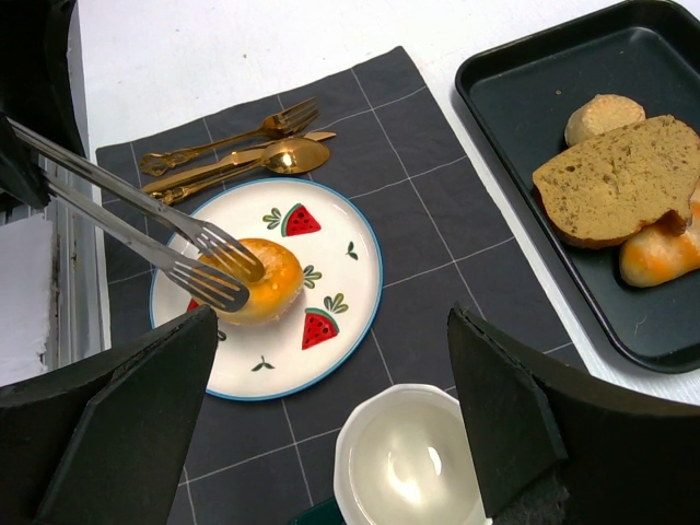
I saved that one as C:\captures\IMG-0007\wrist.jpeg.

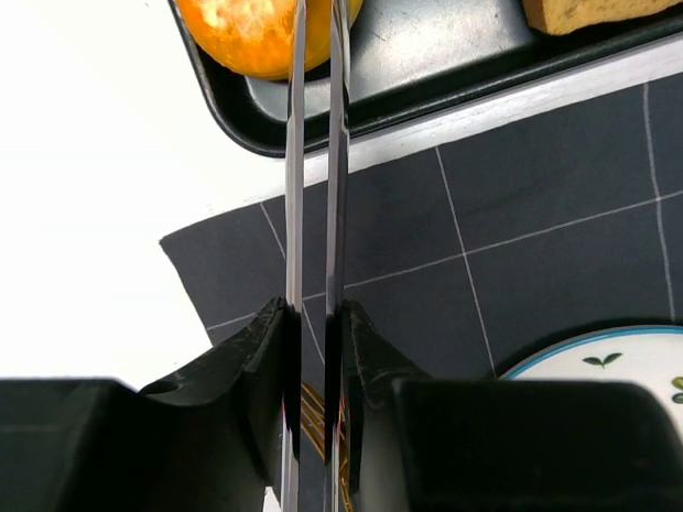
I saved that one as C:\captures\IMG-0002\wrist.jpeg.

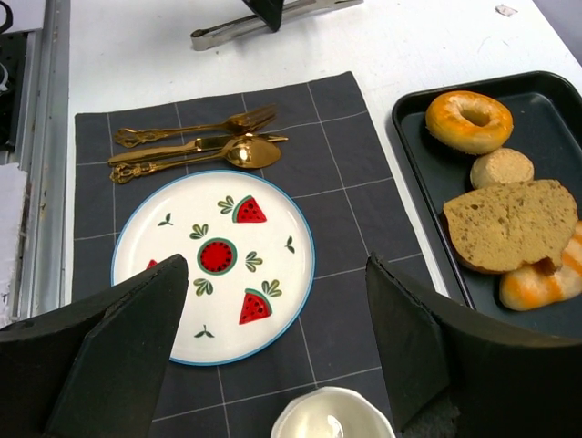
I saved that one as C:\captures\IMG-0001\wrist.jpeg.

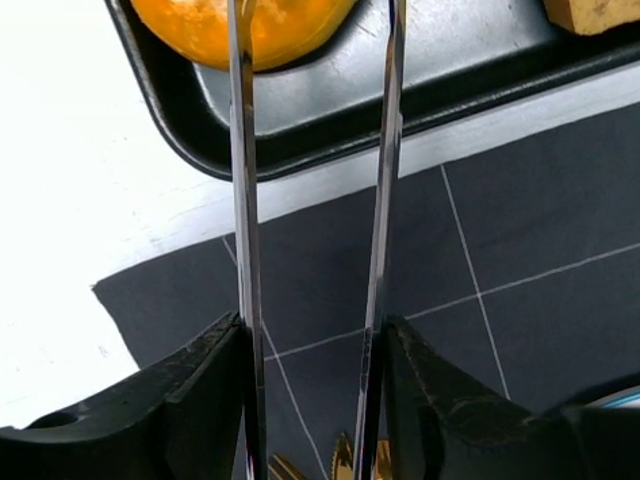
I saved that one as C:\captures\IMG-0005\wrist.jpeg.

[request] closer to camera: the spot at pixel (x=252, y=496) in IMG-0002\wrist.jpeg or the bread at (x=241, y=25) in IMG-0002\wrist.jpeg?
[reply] The spot at pixel (x=252, y=496) in IMG-0002\wrist.jpeg is closer.
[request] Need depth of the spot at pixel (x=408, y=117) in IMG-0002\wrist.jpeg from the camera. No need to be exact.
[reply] Its depth is about 20 centimeters.
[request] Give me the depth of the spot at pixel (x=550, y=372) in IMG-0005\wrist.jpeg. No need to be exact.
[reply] Somewhere near 24 centimeters.
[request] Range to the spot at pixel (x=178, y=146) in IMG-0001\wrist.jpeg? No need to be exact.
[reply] Somewhere near 44 centimeters.
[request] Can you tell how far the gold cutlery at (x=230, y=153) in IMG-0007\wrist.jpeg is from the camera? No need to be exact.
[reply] 45 centimeters from the camera.
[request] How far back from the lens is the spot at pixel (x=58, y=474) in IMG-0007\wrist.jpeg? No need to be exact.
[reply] 7 centimeters, roughly.
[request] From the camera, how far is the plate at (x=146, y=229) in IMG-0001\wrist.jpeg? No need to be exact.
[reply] About 39 centimeters from the camera.
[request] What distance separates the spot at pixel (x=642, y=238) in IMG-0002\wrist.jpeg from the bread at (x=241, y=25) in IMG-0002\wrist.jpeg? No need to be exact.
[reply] Approximately 22 centimeters.
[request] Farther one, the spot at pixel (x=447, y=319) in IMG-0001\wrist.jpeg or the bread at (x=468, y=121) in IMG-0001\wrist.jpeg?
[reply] The bread at (x=468, y=121) in IMG-0001\wrist.jpeg is further.
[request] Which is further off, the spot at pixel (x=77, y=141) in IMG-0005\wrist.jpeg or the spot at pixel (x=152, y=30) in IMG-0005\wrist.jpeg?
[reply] The spot at pixel (x=77, y=141) in IMG-0005\wrist.jpeg, by depth.
